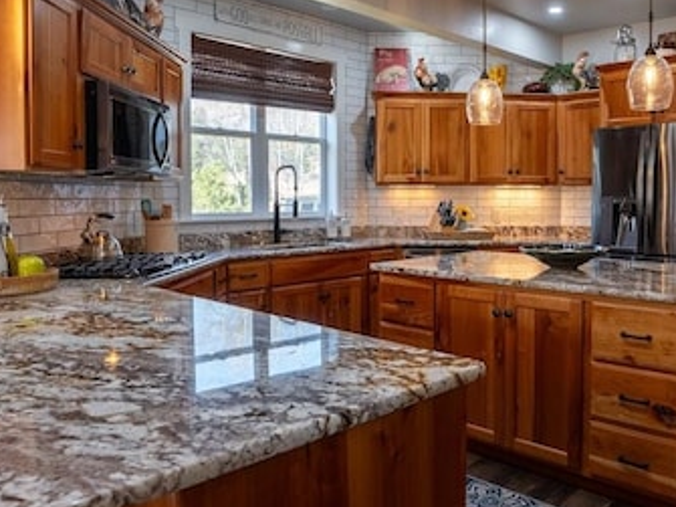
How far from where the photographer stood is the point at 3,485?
0.77 metres

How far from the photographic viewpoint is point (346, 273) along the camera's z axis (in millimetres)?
4421

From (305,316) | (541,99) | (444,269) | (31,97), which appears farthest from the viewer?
(541,99)

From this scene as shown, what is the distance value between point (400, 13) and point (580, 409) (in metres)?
2.79

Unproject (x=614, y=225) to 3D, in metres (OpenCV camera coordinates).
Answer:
(2.09, -0.21, 4.26)

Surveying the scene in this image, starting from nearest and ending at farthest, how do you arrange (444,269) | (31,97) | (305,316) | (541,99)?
1. (31,97)
2. (444,269)
3. (305,316)
4. (541,99)

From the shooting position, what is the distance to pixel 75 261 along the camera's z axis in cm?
326

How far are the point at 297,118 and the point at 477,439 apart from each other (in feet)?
10.3

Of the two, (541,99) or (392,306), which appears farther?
(541,99)

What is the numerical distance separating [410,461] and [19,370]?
0.80 meters

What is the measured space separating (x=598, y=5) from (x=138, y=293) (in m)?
4.01

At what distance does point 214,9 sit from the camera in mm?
4356

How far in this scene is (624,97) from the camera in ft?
13.8

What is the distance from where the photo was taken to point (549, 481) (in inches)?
100

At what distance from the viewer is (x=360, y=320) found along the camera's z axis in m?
4.55

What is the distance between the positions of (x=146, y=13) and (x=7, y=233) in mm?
1780

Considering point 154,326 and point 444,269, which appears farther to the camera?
point 444,269

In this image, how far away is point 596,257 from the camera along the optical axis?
2996mm

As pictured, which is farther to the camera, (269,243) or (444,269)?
(269,243)

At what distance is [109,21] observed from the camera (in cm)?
288

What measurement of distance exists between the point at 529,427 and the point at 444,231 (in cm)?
277

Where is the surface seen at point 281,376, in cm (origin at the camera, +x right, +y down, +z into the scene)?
(-9, 22, 114)

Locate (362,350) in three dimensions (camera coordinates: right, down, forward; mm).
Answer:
(59, 205, 1300)
